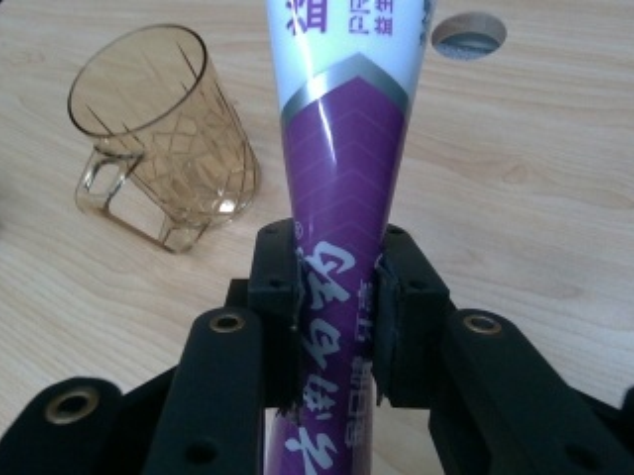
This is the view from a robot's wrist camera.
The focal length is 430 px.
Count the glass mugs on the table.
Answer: One glass mug
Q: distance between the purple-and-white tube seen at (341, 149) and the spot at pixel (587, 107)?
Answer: About 25.3 centimeters apart.
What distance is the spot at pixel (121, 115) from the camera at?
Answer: Approximately 24.9 centimeters.
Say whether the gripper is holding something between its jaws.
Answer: Yes, the gripper is holding something between its jaws.
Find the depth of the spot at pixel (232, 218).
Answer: I'd say 28.0 centimeters.
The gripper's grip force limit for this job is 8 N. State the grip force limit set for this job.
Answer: The grip force limit is 8 N.
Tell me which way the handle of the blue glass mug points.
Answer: The glass mug is amber, not blue, and its handle points toward the lower left.
